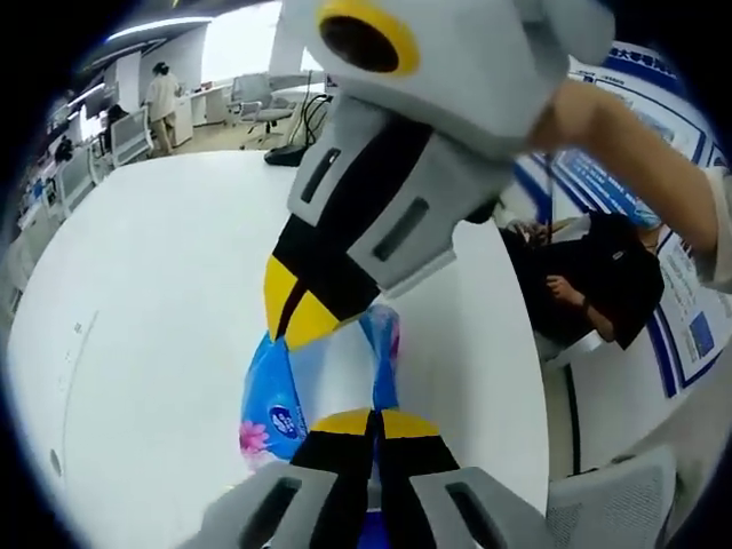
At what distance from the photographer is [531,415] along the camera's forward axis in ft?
0.650

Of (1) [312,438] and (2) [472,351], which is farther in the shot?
(2) [472,351]

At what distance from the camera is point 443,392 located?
200 millimetres

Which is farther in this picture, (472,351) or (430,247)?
(472,351)

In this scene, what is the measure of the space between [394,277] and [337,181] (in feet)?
0.142

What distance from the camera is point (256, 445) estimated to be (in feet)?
0.352

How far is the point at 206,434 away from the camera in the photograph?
0.133 m

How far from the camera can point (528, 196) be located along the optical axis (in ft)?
5.810

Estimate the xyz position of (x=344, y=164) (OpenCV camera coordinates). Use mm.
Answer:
(-13, -52, 82)

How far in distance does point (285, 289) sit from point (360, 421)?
66 mm

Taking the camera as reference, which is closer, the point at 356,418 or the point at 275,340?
the point at 356,418

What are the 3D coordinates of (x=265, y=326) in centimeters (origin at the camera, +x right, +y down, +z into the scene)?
(-10.1, 2.5, 20.2)

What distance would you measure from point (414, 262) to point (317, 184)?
0.052m

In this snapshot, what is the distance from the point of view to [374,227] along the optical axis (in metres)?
0.082

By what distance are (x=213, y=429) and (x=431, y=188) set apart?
213 mm

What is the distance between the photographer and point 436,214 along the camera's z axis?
2.91 inches

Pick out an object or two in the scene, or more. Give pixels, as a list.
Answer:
- white table (138, 285)
- grey chair (606, 504)
- seated person (595, 285)

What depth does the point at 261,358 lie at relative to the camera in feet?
0.394
